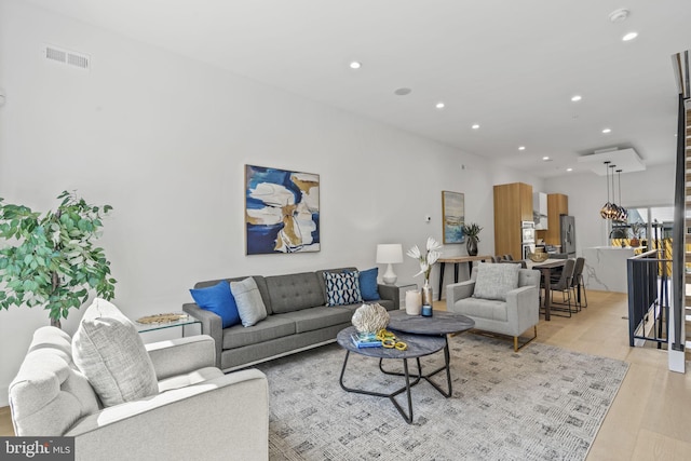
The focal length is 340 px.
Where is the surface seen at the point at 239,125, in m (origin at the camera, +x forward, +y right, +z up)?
(3.96, -1.22, 1.20)

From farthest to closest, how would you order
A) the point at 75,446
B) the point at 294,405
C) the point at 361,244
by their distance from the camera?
1. the point at 361,244
2. the point at 294,405
3. the point at 75,446

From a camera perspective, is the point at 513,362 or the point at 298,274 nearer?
the point at 513,362

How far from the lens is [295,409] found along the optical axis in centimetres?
259

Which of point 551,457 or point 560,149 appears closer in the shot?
point 551,457

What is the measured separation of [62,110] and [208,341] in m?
2.36

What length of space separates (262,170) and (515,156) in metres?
6.30

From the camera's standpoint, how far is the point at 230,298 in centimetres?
329

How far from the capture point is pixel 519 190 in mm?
8023

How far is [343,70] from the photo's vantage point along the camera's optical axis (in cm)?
387

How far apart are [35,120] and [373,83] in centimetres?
330

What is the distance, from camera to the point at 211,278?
145 inches

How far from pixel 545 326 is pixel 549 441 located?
9.96 feet

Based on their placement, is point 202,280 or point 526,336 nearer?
point 202,280

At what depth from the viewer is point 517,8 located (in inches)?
111

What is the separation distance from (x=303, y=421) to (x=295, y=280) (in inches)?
73.6

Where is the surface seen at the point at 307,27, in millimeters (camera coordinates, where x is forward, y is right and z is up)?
(3080, -343, 1815)

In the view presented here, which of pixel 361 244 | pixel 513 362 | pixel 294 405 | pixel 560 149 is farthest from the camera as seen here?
pixel 560 149

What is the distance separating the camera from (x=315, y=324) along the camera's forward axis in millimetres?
3645

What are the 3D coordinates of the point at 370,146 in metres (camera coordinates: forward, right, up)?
(5.45, 0.40, 1.33)

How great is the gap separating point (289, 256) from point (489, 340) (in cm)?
265

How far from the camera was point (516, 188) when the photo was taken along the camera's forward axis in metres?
8.05

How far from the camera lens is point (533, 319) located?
4.07 m
